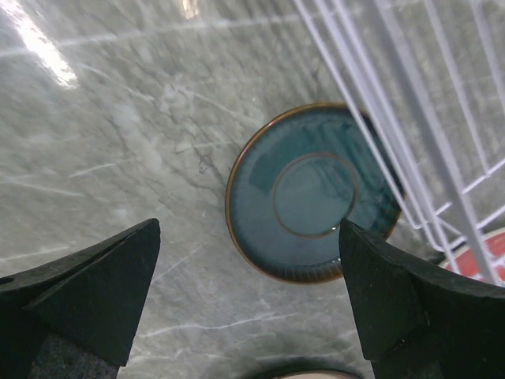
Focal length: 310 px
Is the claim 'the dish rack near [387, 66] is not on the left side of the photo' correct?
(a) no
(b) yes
b
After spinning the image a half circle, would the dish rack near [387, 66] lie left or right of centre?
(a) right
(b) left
b
